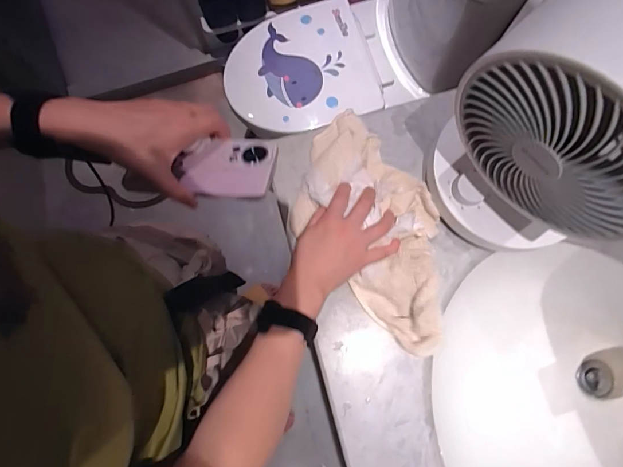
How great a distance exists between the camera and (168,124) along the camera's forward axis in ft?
1.190

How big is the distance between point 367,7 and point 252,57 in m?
0.366

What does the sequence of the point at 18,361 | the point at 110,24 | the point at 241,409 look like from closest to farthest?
the point at 18,361, the point at 241,409, the point at 110,24

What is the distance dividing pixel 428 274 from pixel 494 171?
0.460 ft

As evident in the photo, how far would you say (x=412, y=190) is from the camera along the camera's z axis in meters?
0.481

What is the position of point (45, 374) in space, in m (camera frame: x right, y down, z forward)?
(-0.142, 0.075, 0.199)

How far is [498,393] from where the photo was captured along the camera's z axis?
0.576 meters

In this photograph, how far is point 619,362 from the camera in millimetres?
576

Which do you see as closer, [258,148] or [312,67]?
[258,148]

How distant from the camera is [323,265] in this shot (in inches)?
16.68

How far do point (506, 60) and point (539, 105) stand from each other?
42 millimetres

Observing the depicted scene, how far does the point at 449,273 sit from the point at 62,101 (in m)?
0.465

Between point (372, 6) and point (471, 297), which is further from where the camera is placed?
point (372, 6)

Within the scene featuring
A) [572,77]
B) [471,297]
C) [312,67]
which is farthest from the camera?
[312,67]

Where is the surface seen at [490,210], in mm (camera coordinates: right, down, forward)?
(217, -28, 449)

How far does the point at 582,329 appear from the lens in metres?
0.589

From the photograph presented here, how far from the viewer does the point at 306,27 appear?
0.991 m

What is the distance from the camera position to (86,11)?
60.63 inches

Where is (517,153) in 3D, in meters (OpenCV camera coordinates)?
(0.178, -0.070, 0.322)

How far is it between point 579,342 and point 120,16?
1895mm

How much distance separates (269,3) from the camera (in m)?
1.235

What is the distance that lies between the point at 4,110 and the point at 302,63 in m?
0.783
